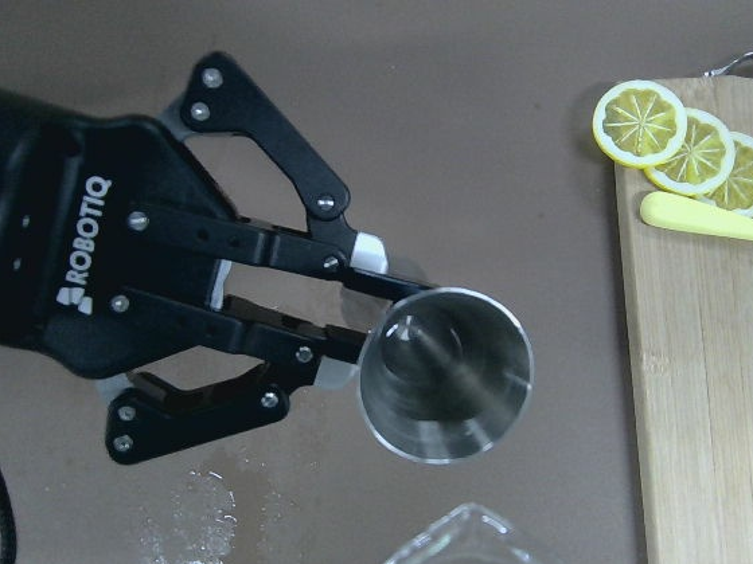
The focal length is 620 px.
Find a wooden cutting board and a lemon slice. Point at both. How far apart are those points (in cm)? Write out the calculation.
Wooden cutting board: at (734, 363), depth ≈ 39.5 cm
Lemon slice: at (639, 117), depth ≈ 39.9 cm
Offset in the image plane ≈ 16.9 cm
Depth offset = 39.9 - 39.5 = 0.4 cm
Straight-line distance = √(offset in the image plane² + depth offset²) = √(16.9² + 0.4²) = 16.9 cm
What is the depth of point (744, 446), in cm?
39.2
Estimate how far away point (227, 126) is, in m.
0.215
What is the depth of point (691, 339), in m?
0.396
